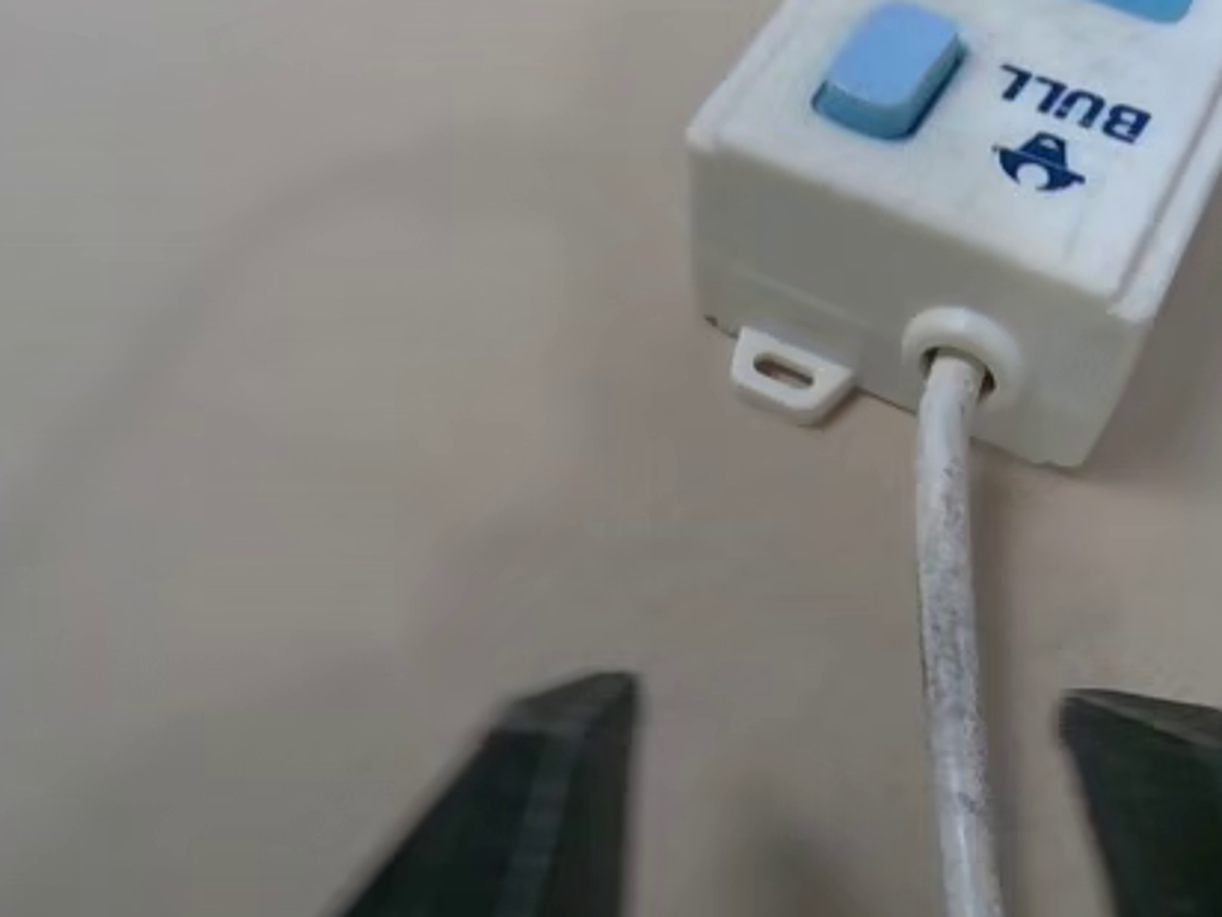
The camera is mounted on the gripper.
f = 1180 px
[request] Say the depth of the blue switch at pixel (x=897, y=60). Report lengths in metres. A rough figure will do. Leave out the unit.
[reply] 0.15
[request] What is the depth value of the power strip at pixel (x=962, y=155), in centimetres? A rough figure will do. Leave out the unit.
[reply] 15
